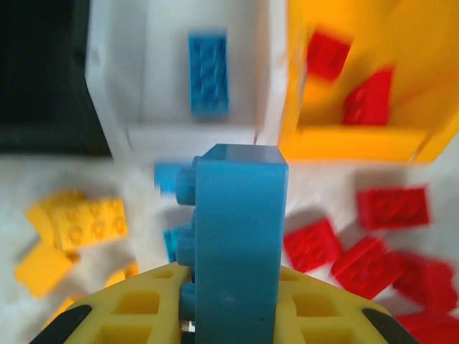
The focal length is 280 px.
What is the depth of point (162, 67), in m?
0.246
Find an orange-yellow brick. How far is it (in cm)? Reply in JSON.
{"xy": [84, 222], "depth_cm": 20.3}
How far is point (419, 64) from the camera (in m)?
0.211
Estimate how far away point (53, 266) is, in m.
0.220
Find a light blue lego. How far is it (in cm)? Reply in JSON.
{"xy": [166, 171], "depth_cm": 21.0}
